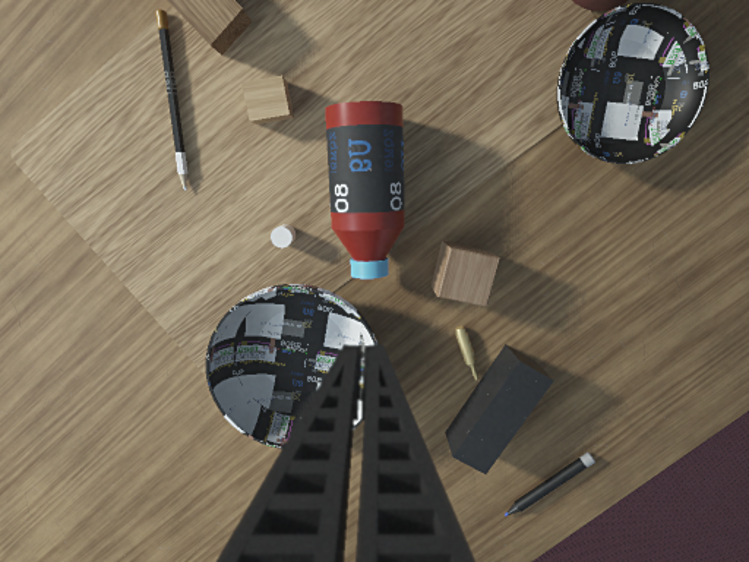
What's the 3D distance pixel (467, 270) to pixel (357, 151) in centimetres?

12.3 centimeters

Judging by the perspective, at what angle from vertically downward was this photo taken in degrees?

13°

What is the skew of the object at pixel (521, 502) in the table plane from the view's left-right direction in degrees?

39°

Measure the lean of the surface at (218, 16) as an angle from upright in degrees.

90°

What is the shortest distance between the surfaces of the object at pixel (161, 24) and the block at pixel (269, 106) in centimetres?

5.6 centimeters

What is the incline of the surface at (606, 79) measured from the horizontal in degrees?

0°

